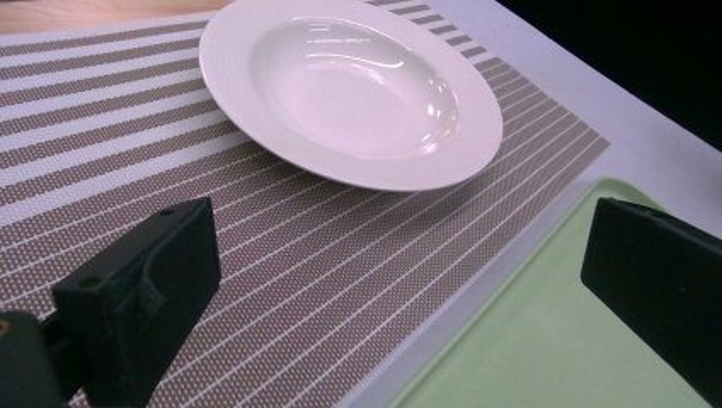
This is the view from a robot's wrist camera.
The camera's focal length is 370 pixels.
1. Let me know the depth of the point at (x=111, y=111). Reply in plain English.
Somewhere near 22.1 centimeters.
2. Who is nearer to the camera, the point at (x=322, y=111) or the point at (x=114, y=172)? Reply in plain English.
That's the point at (x=114, y=172).
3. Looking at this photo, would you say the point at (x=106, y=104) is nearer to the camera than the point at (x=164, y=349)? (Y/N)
N
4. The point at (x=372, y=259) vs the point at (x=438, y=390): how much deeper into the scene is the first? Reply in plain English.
by 3.7 centimeters
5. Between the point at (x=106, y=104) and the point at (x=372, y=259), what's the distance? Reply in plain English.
They're about 18.6 centimeters apart.
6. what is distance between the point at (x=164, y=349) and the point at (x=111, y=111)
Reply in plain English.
It's about 20.8 centimeters.
